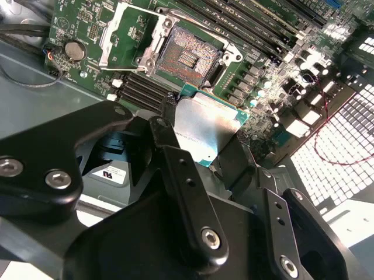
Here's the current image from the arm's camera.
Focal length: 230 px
camera to point (168,186) distance pls
Use centimeters. Answer in a sentence. Answer: Point (168,186) appears at a camera distance of 7.9 centimetres.
Given 8 centimetres, is the cpu cover @ (106,36) nearer the camera than that? True or false? Answer: False
Distance of point (47,94) relative to the cpu cover @ (106,36) in centimeters? Answer in a sentence. Answer: The actual distance between the cpu cover @ (106,36) and point (47,94) is close to 10.5 centimetres.
What's the distance to point (142,155) from the camera position in centimeters? Answer in a sentence. Answer: From where the picture was taken, point (142,155) is about 10.9 centimetres away.
